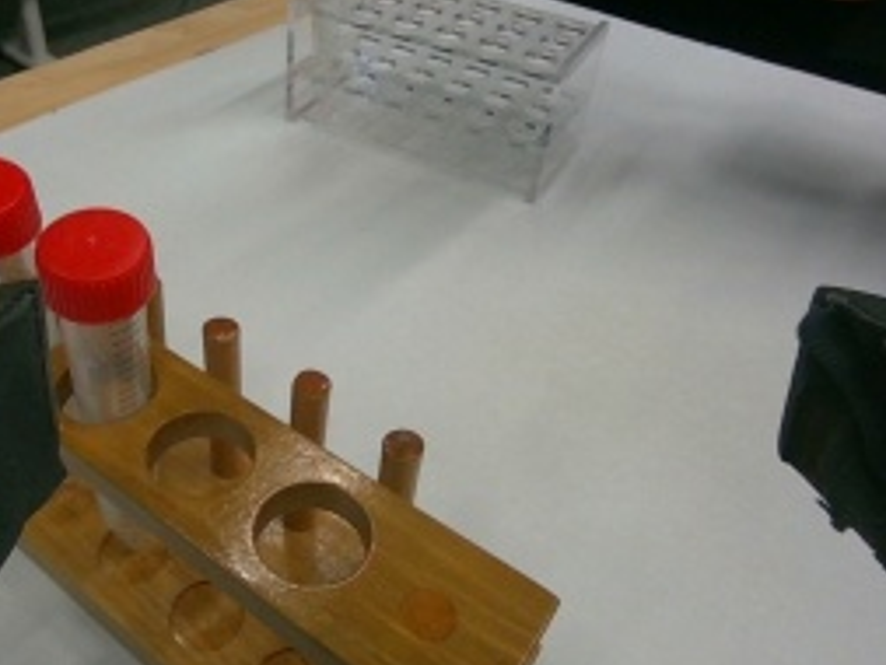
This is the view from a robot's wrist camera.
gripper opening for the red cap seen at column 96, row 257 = 2.0 cm.
